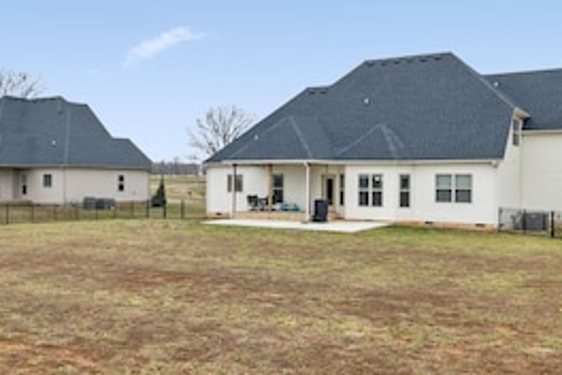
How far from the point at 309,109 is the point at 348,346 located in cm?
2831

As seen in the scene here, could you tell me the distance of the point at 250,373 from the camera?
7802 millimetres

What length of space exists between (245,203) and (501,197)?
12.2 meters

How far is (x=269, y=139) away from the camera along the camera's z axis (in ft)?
114

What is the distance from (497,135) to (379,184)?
5499mm

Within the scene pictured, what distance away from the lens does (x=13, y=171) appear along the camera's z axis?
4525 cm

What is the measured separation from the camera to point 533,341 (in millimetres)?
10326

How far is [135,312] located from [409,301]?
541cm

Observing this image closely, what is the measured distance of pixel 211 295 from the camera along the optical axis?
13226 mm

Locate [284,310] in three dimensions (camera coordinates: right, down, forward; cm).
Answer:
(0, 222, 1188)

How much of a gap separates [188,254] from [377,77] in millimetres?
20349

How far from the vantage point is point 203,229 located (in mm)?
28954

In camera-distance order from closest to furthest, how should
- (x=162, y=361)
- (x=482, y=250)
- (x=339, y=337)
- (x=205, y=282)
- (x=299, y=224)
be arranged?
(x=162, y=361) → (x=339, y=337) → (x=205, y=282) → (x=482, y=250) → (x=299, y=224)

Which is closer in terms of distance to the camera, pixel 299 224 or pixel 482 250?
pixel 482 250

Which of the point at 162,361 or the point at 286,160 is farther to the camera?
the point at 286,160

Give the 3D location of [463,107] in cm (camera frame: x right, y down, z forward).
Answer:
(855, -389, 3364)

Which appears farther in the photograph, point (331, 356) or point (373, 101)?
point (373, 101)

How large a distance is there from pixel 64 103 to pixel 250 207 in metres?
22.1

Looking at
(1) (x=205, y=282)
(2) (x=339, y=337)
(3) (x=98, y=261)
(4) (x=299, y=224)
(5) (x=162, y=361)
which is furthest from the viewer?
(4) (x=299, y=224)

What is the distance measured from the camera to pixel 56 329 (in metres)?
9.60

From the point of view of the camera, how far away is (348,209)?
3343 cm

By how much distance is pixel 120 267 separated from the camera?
16848 mm

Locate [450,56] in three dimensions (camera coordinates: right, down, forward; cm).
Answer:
(868, -697, 3662)
